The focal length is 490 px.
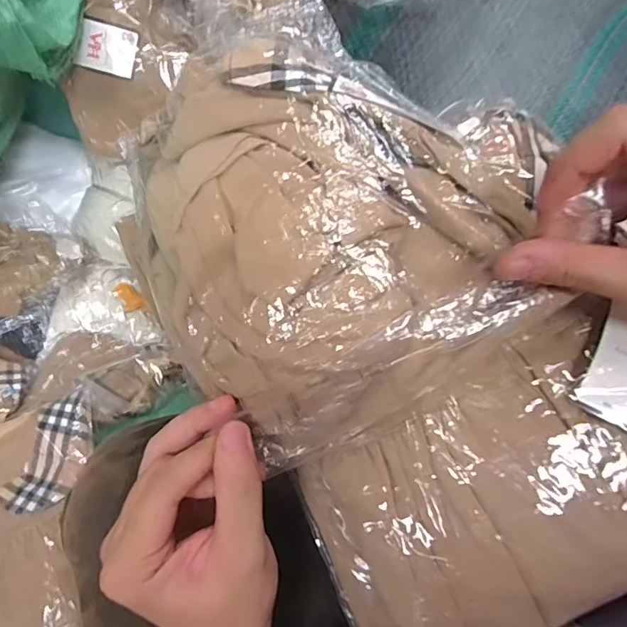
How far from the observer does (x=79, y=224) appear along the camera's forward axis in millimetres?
734

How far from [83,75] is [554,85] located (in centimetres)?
60.3

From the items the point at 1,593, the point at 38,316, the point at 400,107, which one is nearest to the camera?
the point at 400,107

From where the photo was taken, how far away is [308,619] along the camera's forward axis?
0.37 meters

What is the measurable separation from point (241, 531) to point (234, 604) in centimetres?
3.7

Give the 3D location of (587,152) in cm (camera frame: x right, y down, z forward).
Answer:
(11.3, -6.7, 21.1)

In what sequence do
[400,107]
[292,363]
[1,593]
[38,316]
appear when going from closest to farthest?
[292,363] → [400,107] → [1,593] → [38,316]

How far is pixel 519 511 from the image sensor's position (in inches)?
9.59

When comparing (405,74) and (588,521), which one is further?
(405,74)

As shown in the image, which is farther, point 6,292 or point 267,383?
point 6,292

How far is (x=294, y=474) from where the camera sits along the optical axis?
0.30 metres

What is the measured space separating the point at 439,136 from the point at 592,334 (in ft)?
0.44

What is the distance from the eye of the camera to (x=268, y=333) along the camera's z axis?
0.24m

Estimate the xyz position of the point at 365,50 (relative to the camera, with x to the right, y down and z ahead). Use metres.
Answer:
(0.067, -0.342, 0.642)

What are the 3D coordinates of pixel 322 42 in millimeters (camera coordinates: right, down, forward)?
(5, -178, 322)

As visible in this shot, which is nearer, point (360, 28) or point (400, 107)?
point (400, 107)

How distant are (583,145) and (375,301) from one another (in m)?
0.11

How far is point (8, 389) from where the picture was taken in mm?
633

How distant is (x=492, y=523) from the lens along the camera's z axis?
0.24 m

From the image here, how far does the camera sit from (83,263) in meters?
0.73

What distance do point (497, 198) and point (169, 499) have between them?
0.732 feet

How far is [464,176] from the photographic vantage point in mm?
262

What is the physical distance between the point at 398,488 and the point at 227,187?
0.18 metres
